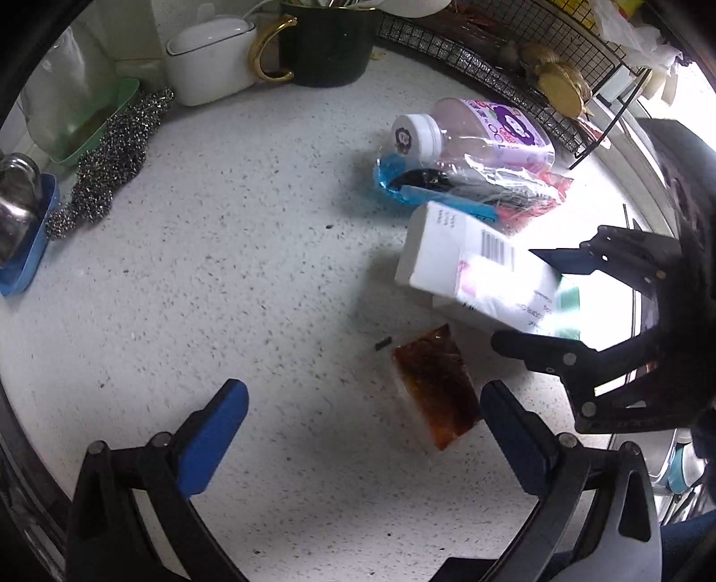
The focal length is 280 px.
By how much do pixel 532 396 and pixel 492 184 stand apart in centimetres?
14.1

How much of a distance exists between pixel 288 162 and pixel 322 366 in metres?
0.13

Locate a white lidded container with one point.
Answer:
[210,58]

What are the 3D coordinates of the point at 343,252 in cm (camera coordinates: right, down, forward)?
(-1.0, -2.7, 15.2)

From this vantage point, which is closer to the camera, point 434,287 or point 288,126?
point 434,287

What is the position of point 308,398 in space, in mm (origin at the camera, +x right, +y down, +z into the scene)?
(-26, 50, 130)

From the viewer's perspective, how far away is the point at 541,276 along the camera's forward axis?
0.14 m

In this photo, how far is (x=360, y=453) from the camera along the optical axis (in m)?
0.13

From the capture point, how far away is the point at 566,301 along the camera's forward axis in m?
0.14

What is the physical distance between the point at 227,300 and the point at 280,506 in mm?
117

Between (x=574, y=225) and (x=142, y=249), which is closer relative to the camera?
(x=142, y=249)

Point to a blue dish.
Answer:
(27, 264)

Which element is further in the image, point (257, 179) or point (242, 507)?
point (257, 179)

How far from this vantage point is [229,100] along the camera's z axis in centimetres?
17.1

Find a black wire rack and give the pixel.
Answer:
(514, 58)

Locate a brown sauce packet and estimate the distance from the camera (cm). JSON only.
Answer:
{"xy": [436, 384], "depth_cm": 14.0}

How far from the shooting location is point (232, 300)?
13.5cm

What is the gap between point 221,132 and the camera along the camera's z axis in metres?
0.16

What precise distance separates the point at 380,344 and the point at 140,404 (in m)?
0.14

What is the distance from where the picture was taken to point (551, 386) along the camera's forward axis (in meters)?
0.16

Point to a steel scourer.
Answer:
(112, 151)

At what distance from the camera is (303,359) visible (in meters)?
0.14

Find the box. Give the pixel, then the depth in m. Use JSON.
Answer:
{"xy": [470, 273], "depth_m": 0.131}
